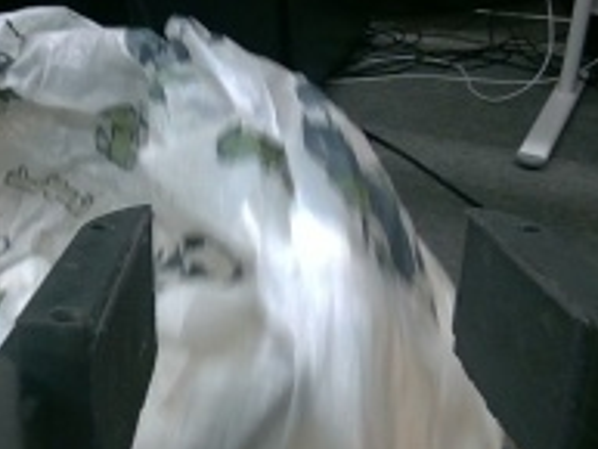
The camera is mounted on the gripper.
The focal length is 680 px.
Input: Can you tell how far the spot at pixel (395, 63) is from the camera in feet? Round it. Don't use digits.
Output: Seven feet
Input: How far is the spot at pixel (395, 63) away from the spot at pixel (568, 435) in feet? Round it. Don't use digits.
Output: Seven feet
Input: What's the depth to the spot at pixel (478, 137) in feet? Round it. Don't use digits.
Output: Six feet
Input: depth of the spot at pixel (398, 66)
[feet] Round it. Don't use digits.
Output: Seven feet
